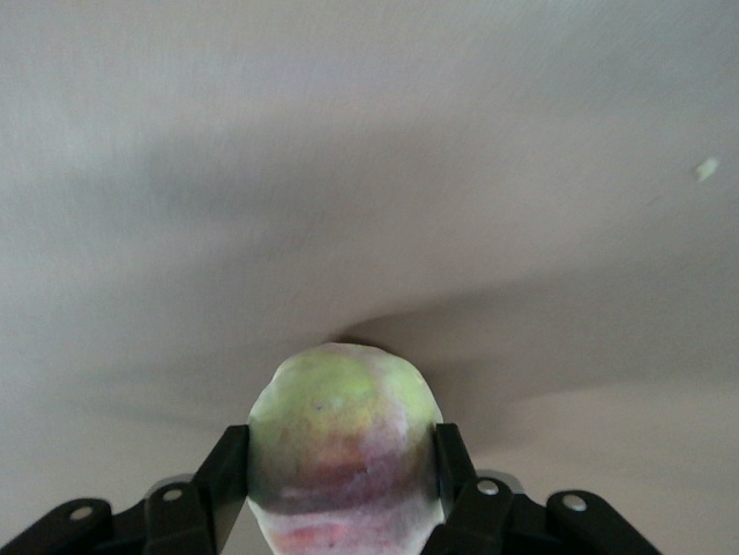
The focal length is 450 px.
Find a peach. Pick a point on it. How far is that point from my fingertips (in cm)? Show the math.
Where the fingertips would meet: at (342, 442), depth ≈ 16.4 cm
Peach: at (344, 416), depth ≈ 13.8 cm
Forward = object depth - fingertip depth = 13.8 - 16.4 = -2.6 cm
Right of the fingertips ≈ 0.2 cm
Down from the fingertips ≈ -1.7 cm
Straight-line distance = √(forward² + right² + down²) = √((-2.6)² + 0.2² + (-1.7)²) = 3.1 cm
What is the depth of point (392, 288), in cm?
17.3
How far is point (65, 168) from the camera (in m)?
0.169
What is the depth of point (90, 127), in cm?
16.1
